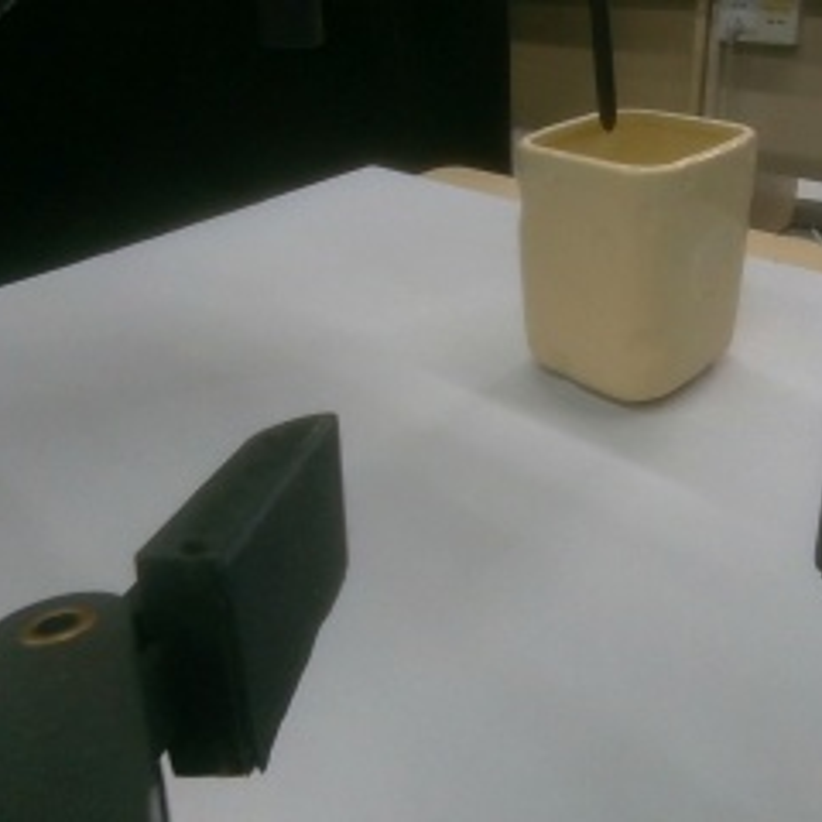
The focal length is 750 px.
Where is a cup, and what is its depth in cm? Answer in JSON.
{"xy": [635, 190], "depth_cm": 28.0}
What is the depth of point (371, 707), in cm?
21.8
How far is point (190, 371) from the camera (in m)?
0.388
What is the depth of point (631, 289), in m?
0.303
